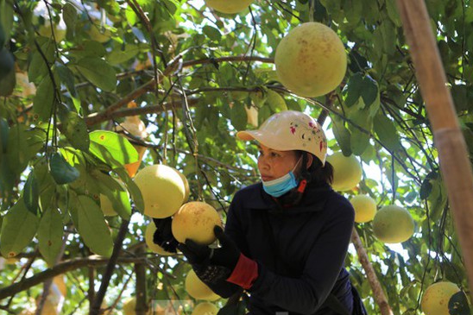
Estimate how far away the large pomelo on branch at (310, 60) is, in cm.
181.4
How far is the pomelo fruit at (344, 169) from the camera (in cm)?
277.5
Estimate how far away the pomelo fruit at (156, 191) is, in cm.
186.6
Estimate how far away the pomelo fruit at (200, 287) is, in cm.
261.3
